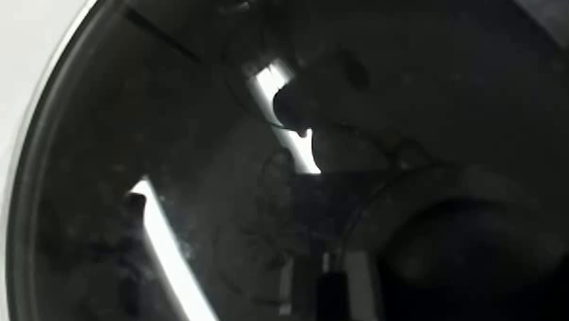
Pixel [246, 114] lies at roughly 217 mm from the camera.
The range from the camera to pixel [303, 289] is 206 mm.
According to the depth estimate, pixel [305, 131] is 215 mm from the camera.
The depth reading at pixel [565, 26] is 212 mm.
